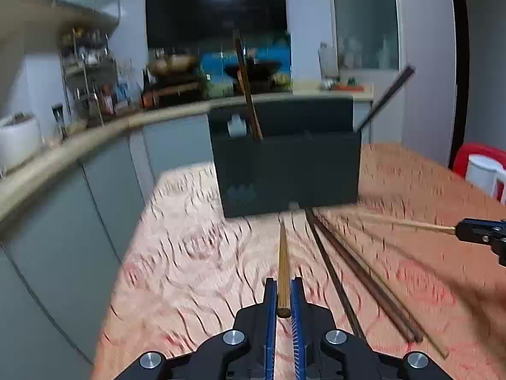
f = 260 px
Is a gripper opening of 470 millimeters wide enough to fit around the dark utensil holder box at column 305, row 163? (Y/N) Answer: Y
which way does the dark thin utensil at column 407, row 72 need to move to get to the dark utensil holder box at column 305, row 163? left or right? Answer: Left
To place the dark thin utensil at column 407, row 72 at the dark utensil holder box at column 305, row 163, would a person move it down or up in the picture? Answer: Down
